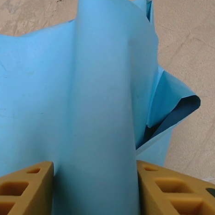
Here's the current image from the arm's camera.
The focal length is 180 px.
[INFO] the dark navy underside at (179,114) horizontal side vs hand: right
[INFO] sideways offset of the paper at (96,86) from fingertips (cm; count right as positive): 0.2
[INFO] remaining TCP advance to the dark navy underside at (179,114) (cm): 1.7
